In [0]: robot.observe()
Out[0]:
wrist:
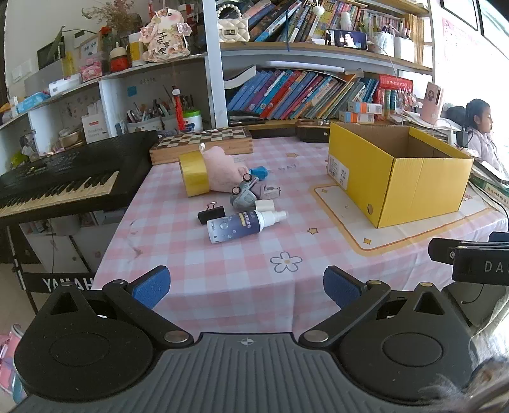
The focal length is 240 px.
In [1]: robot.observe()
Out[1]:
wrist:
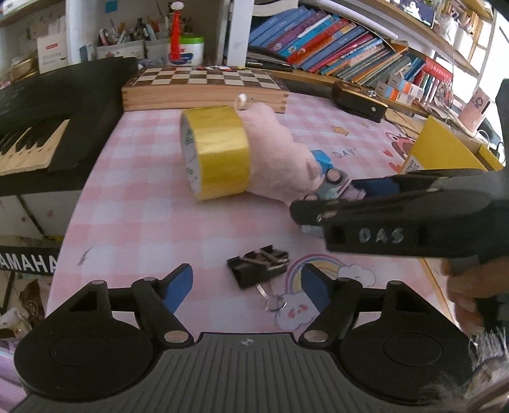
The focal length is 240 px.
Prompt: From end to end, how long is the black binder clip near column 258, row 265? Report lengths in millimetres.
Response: roughly 45 mm

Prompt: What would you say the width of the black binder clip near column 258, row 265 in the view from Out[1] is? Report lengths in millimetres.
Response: roughly 26 mm

